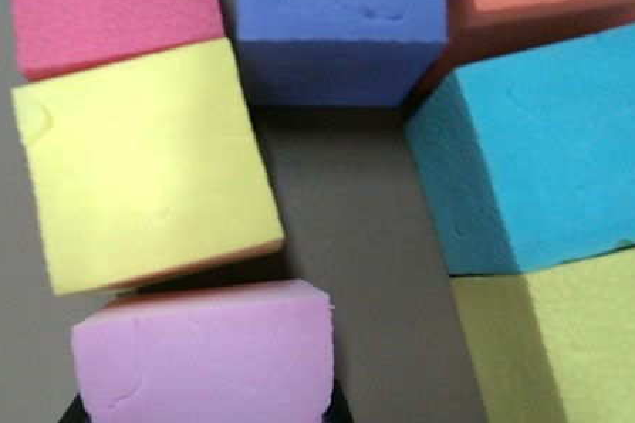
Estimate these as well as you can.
Does the yellow block @ (151,185) fit in 8 cm of space side to side? Return a boolean.

True

Find the depth of the yellow block @ (151,185). Use centimeters.

About 14.9 cm.

